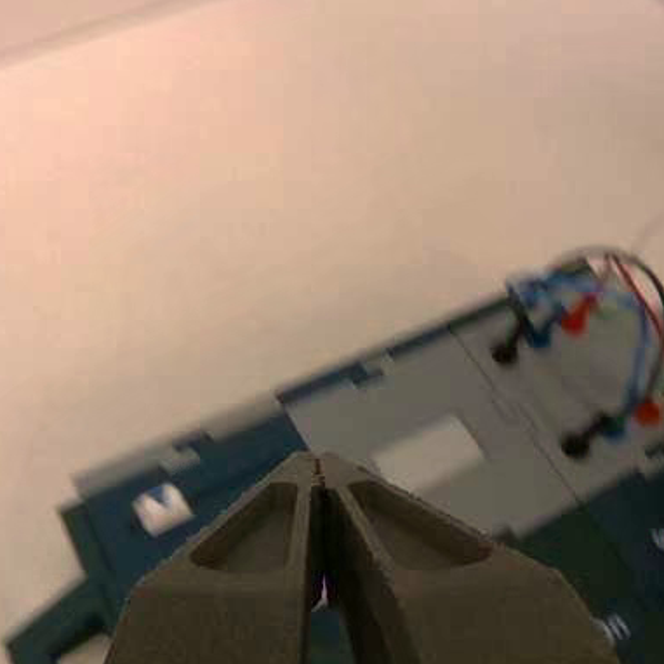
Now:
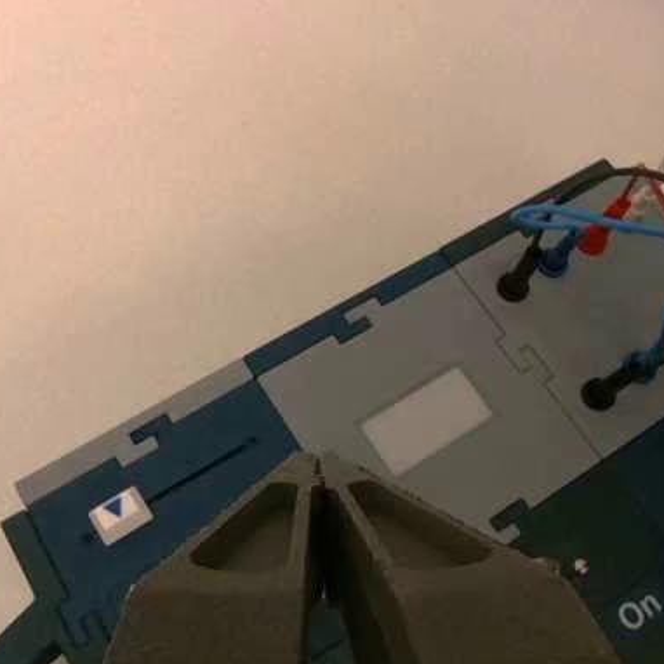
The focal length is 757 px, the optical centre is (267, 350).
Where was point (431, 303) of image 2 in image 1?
[435, 360]
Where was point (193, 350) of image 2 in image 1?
[220, 399]
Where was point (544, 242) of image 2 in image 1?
[531, 314]
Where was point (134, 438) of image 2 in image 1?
[176, 447]
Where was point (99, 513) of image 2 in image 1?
[146, 508]
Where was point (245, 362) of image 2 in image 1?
[274, 393]
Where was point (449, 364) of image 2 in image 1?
[448, 411]
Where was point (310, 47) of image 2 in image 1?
[334, 157]
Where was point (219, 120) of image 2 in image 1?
[254, 210]
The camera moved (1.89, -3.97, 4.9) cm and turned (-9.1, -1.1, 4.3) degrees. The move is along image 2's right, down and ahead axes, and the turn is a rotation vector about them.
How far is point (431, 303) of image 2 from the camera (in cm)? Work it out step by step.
In image 1: (435, 360)
Lens distortion: small
With the camera's turn undone = (435, 360) rotated by (9.1, 1.1, -4.3) degrees = (448, 225)
Disparity in y = 225 - 303 = -78 px
Pixels from centre = 225 - 350 = -125 px
Depth = (focal length * move down - pixels from centre * move ahead) / disparity = (757 * (-3.97) - (-125) * 4.9) / (-78) = (-3005.29 - (-612.5)) / (-78) = -2392.79 / (-78) = 30.7 cm
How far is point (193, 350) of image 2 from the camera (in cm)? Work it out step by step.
In image 1: (220, 399)
Lens distortion: small
With the camera's turn undone = (220, 399) rotated by (9.1, 1.1, -4.3) degrees = (234, 281)
Disparity in y = 281 - 350 = -69 px
Pixels from centre = 281 - 350 = -69 px
Depth = (focal length * move down - pixels from centre * move ahead) / disparity = (757 * (-3.97) - (-69) * 4.9) / (-69) = (-3005.29 - (-338.1)) / (-69) = -2667.19 / (-69) = 38.7 cm
